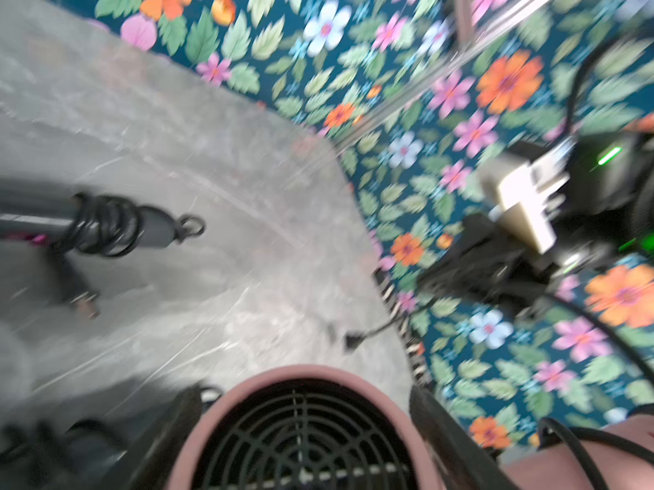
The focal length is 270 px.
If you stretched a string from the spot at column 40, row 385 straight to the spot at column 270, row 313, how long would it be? 8.9 inches
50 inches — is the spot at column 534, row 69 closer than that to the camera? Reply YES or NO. YES
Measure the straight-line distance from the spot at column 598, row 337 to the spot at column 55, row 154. 39.1 inches
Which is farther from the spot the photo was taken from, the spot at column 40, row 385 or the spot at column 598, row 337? the spot at column 598, row 337
